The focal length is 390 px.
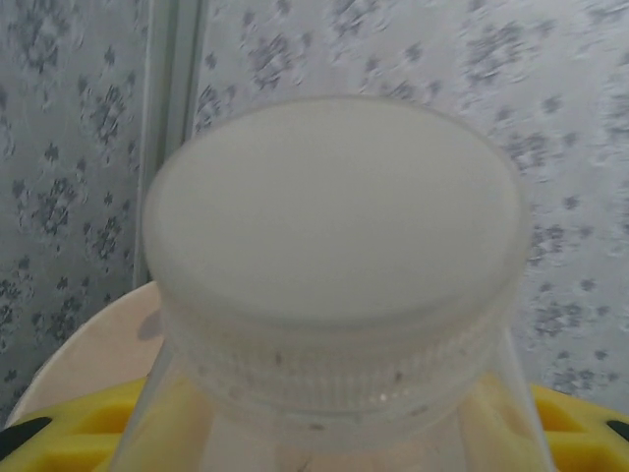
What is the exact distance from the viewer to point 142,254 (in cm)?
44.8

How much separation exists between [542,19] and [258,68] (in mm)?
230

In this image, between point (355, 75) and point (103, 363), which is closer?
point (103, 363)

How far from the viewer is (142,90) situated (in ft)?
1.12

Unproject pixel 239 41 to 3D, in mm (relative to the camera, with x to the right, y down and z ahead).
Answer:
(-72, -175, 344)

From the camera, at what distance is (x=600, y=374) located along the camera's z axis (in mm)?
398

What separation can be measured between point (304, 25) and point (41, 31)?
0.19m

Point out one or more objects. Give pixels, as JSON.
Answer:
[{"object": "white cap", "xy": [334, 226]}]

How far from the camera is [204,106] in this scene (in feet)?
1.25

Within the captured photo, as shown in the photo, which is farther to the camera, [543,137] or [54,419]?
[543,137]

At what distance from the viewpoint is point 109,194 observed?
0.36 m

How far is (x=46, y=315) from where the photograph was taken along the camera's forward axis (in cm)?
34.4

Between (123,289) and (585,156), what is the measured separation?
0.49 m

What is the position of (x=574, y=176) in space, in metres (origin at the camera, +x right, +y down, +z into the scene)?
(0.214, -0.050, 0.320)

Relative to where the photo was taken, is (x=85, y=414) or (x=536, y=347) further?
(x=536, y=347)

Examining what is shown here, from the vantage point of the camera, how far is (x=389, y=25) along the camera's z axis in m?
0.31

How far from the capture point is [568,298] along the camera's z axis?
0.37 metres

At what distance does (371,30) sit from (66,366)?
314 mm
